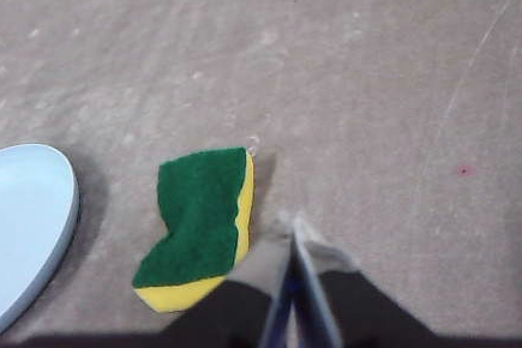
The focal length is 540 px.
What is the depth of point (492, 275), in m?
0.285
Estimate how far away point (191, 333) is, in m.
0.077
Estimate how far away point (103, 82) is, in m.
0.564
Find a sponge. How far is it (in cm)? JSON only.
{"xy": [201, 221], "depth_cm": 34.0}
